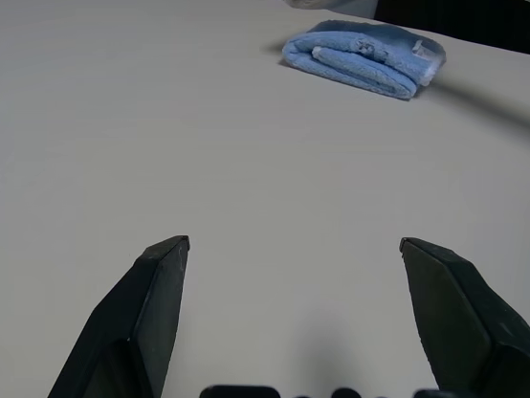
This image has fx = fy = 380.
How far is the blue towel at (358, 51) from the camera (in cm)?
46.4
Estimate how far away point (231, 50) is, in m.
0.528
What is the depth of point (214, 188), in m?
0.274
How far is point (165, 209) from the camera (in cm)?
25.4
